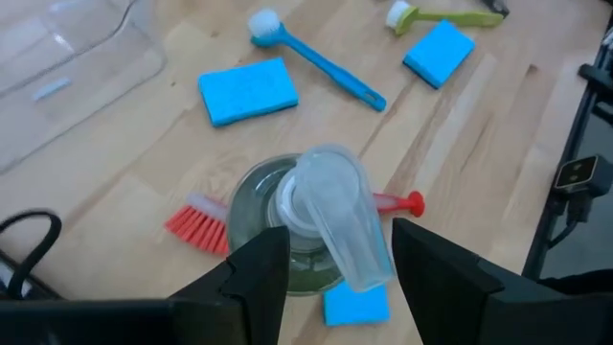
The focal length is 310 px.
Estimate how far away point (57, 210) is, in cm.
29.4
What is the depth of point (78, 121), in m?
0.33
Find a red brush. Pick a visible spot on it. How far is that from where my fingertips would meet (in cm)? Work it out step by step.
Where the fingertips would meet: at (337, 229), depth: about 11.0 cm
Red brush: at (196, 224), depth: about 28.0 cm
Ahead = object depth - fingertip depth = 28.0 - 11.0 = 17.0 cm
Right of the fingertips: about -11.2 cm
Down from the fingertips: about 2.5 cm
Distance = sqrt(ahead^2 + right^2 + down^2) = sqrt(17.0^2 + (-11.2)^2 + 2.5^2) = 20.5 cm
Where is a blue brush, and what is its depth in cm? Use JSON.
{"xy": [271, 34], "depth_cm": 37.7}
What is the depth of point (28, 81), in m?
0.33
